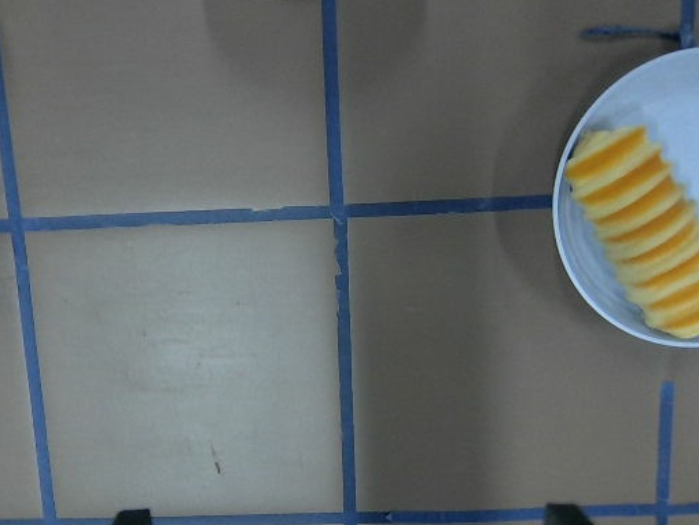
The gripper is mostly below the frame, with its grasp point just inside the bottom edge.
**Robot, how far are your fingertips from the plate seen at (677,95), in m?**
0.423

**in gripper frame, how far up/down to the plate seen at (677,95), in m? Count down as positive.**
-0.160

